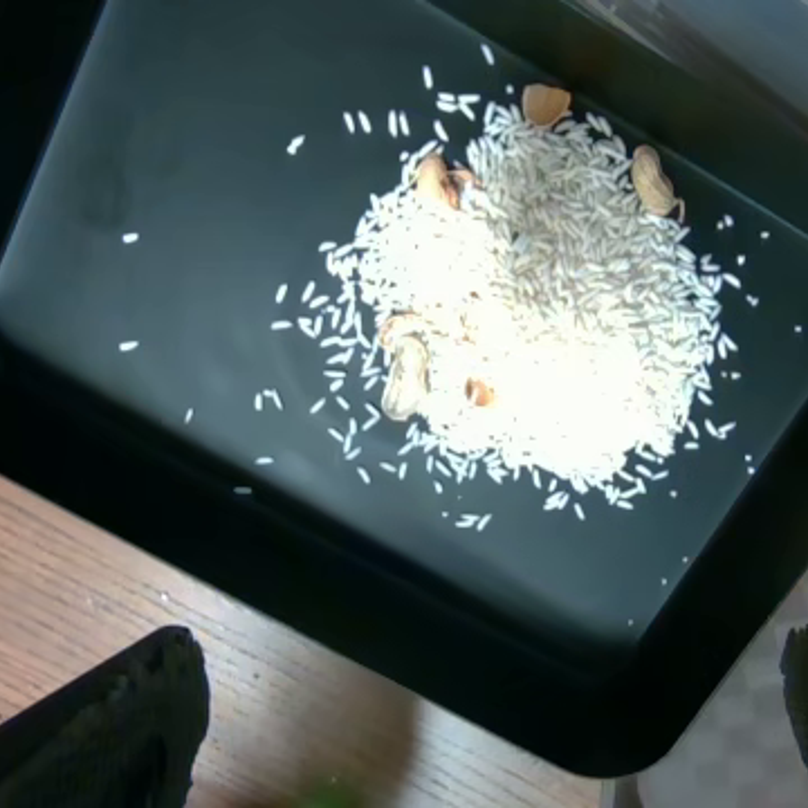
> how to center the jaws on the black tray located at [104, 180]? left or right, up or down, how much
Left by 12.0 centimetres / up by 3.6 centimetres.
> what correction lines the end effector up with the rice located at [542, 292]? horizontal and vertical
Right by 1.6 centimetres / up by 0.4 centimetres.
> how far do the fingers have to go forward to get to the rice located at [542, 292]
About 14.7 centimetres.
